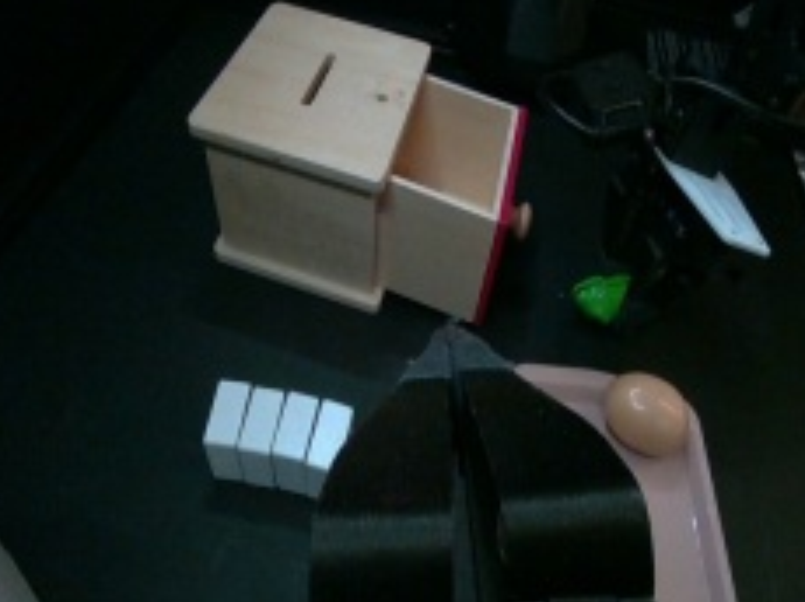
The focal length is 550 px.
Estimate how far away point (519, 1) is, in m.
0.58
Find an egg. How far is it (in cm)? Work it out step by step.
Location: (645, 414)
Edge pixels: (607, 414), (687, 414)
Apparent size = 687 - 607 = 80 px
Physical size ≈ 5.0 cm
Depth = focal length × physical size / apparent size = 550 × 5.0 / 80 = 34.4 cm
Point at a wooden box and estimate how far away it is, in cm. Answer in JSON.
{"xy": [341, 169], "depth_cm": 35.9}
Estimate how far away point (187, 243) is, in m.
0.45
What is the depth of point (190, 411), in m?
0.37
